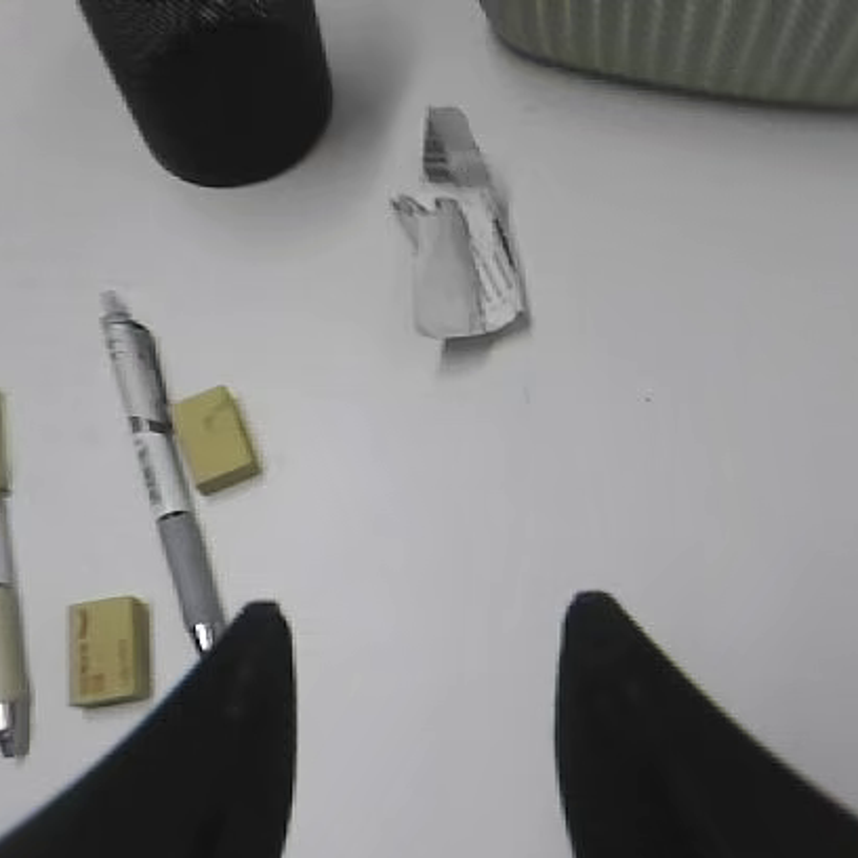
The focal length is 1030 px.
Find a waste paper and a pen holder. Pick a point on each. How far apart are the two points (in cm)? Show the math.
Waste paper: pixel (461, 255), depth ~ 35.5 cm
Pen holder: pixel (207, 74), depth ~ 34.1 cm
Offset across the image ~ 10.1 cm
Depth offset = 35.5 - 34.1 = 1.4 cm
Total distance = sqrt(offset across the image**2 + depth offset**2) = sqrt(10.1**2 + 1.4**2) = 10.2 cm
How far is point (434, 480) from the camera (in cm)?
33.3
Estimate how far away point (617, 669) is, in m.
0.10
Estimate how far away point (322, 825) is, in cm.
29.7
